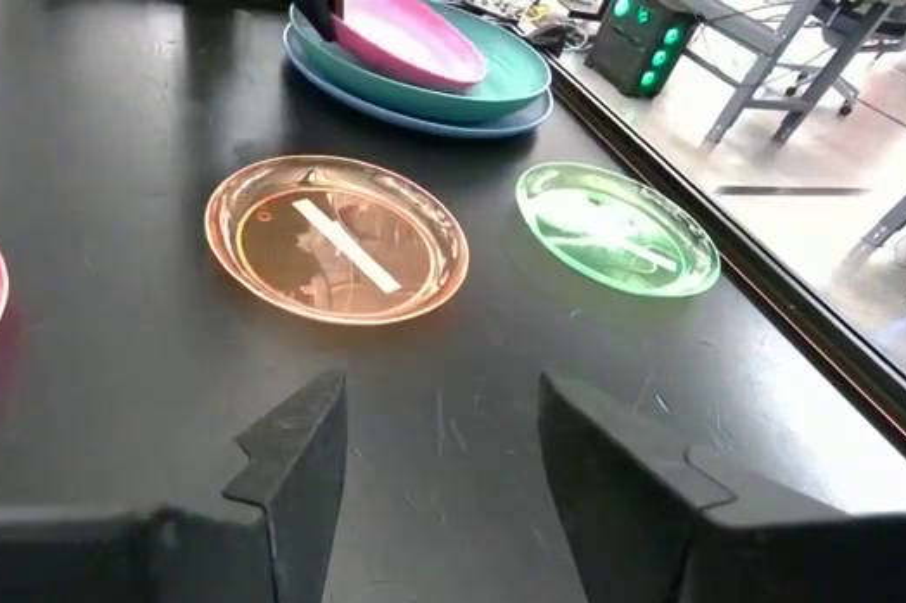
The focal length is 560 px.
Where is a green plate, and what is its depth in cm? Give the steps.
Pixel: (618, 232)
Edge pixels: (516, 188), (718, 275)
Apparent size = sqrt((718 - 516)^2 + (275 - 188)^2) = 220 px
Real size ≈ 15.6 cm
Distance = focal length * real size / apparent size = 560 * 15.6 / 220 = 39.7 cm
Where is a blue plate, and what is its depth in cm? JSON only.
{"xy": [521, 121], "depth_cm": 49.4}
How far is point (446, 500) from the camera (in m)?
0.24
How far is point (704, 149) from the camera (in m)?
2.91
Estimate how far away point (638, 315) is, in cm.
36.0
